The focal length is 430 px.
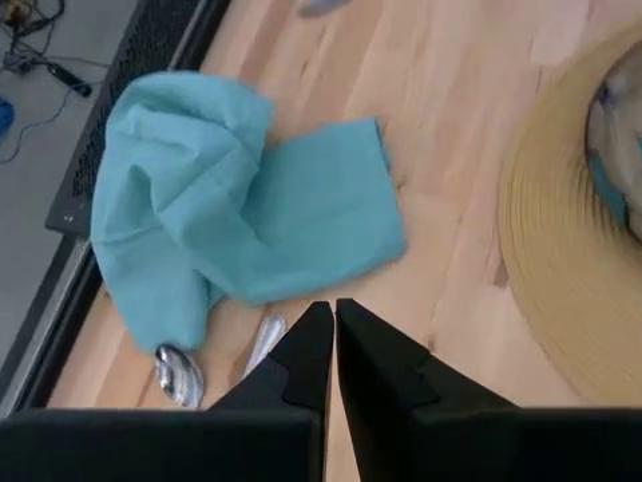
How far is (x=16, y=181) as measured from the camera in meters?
1.65

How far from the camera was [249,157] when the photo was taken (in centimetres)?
35.4

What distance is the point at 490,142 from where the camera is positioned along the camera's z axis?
14.66 inches

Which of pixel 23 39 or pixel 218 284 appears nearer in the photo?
pixel 218 284

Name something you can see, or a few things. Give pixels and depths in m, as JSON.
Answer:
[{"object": "teal napkin", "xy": [237, 201], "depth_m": 0.362}, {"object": "spoon", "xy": [179, 372], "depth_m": 0.360}]

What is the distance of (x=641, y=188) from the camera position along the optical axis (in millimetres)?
318

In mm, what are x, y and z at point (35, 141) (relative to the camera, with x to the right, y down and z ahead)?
(-1166, -408, 1685)

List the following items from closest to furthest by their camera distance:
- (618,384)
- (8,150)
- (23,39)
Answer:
(618,384) → (8,150) → (23,39)

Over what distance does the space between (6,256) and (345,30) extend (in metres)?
1.66

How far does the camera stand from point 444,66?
0.41 meters

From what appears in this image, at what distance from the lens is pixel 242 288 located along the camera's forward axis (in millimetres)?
351

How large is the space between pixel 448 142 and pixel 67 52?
6.577ft

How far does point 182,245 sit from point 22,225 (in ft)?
5.30

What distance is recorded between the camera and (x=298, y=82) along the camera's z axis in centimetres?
44.2

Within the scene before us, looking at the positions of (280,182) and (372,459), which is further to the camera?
(280,182)

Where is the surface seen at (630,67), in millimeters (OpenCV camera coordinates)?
(229, -129, 336)

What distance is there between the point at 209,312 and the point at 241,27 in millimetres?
321

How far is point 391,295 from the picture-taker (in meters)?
0.35
